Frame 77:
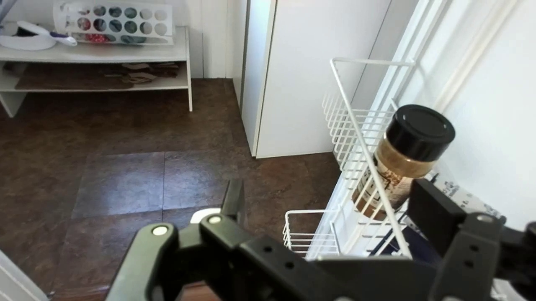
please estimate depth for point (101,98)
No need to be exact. 53 inches
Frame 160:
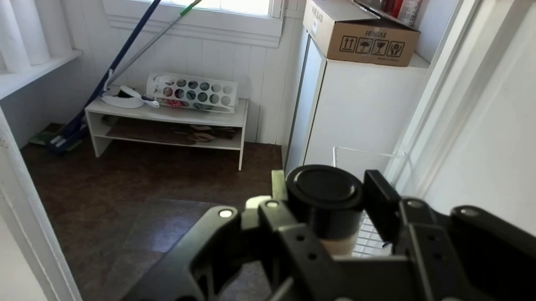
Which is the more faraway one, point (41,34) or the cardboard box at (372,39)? point (41,34)
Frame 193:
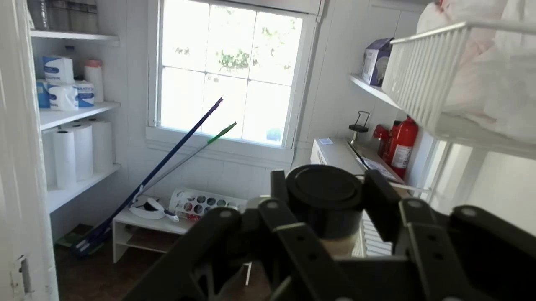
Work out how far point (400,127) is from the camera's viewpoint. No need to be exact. 49 inches
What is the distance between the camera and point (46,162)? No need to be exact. 55 inches
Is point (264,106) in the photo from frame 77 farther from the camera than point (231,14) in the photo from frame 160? no
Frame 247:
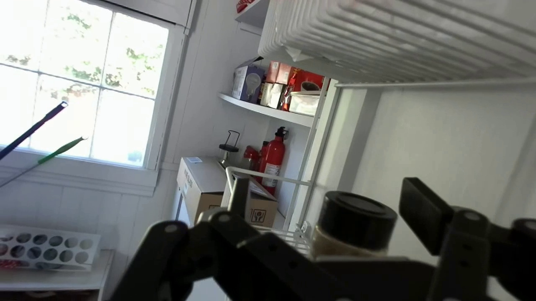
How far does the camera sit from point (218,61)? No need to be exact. 53 inches
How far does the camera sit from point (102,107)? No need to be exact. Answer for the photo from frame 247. 51 inches
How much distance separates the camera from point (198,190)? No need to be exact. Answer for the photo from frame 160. 54 inches
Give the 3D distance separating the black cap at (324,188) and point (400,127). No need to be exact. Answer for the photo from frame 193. 48 inches
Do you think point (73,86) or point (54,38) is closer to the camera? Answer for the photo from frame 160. point (54,38)
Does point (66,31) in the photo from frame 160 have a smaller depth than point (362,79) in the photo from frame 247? no
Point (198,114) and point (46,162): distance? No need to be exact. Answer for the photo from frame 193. 28 inches
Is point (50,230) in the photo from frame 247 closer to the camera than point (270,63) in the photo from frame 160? yes
